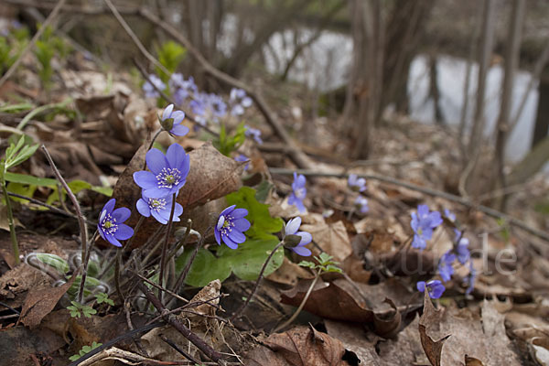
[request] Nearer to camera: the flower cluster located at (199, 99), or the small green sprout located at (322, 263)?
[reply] small green sprout
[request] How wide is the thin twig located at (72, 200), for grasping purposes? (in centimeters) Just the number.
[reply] 0.3
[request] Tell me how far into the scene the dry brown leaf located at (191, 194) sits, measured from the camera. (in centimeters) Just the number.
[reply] 31.6
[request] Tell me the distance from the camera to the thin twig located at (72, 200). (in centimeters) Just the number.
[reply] 28.5
